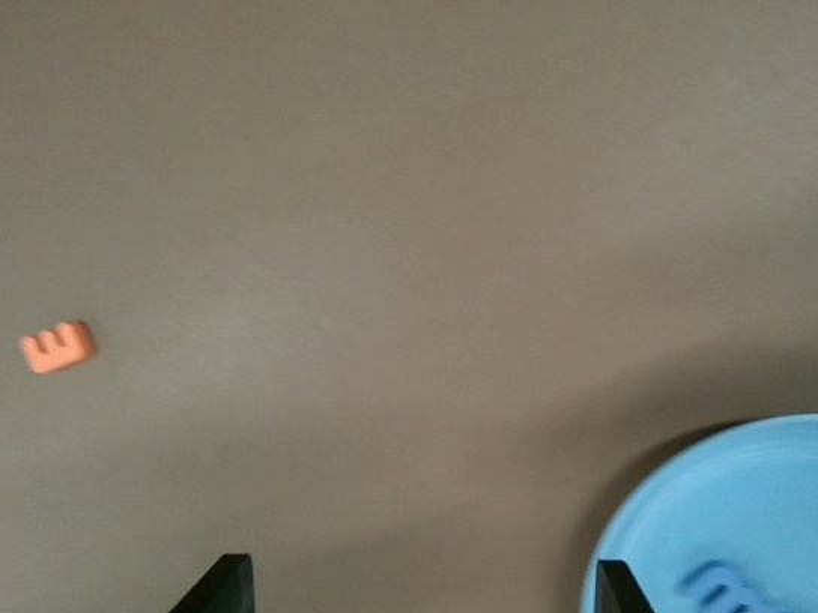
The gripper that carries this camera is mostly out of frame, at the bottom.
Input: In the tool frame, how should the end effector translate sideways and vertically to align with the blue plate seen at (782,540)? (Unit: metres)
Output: 0.163 metres to the right / 0.030 metres down
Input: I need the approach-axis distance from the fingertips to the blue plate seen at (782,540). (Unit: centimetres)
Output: Around 11.0 centimetres
